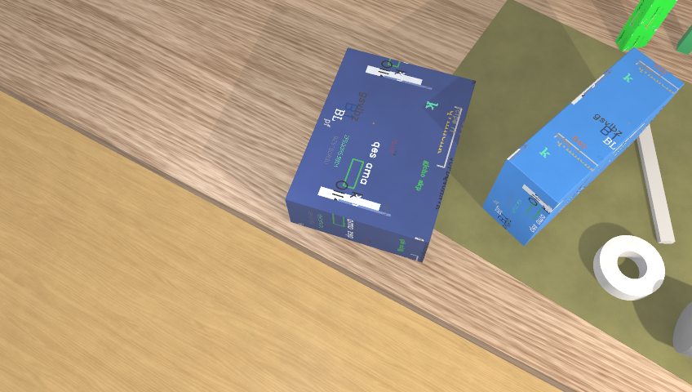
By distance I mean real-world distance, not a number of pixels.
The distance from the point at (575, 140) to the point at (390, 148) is 19.2 cm.
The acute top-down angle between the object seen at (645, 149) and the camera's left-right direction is 88°.
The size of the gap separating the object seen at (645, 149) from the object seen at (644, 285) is 2.0 cm.
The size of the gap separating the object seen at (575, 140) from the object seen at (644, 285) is 6.0 cm.
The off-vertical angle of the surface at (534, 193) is 0°.
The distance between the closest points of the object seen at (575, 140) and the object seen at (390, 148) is 4.9 cm.
